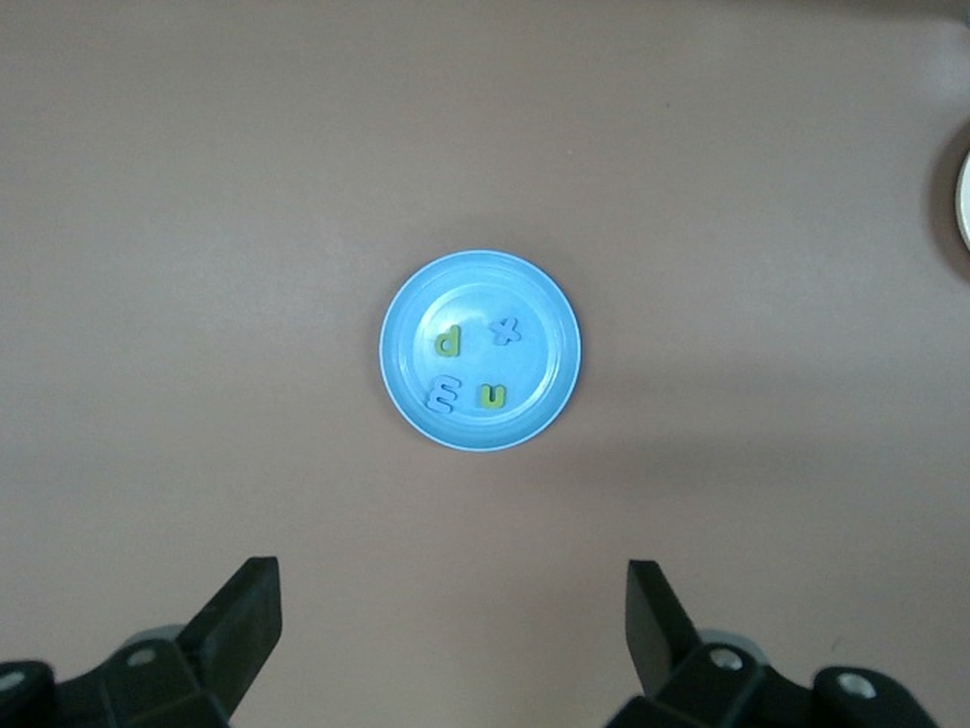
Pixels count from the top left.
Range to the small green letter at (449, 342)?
That's 60.2 centimeters.
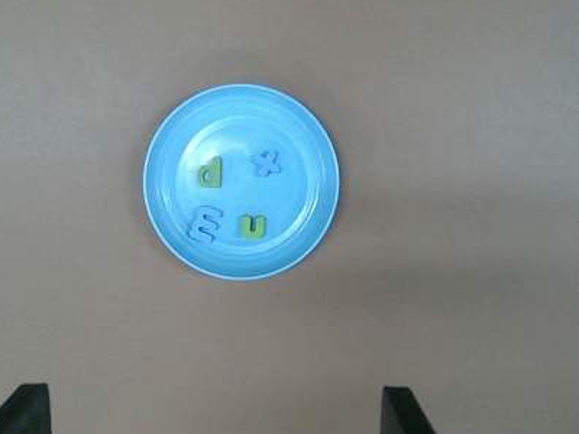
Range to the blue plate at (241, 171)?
That's 59.2 centimeters.
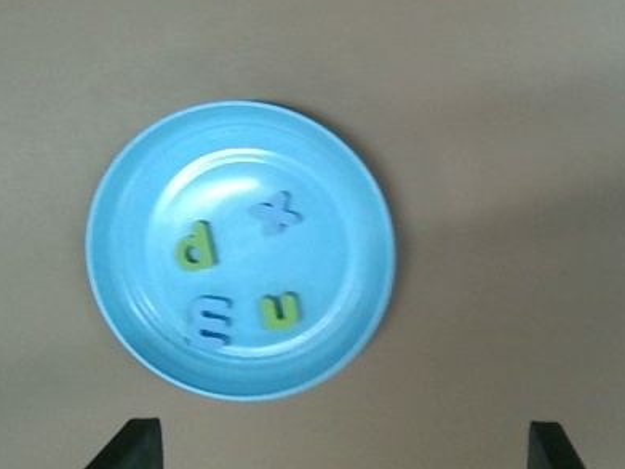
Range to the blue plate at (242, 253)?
That's 42.6 centimeters.
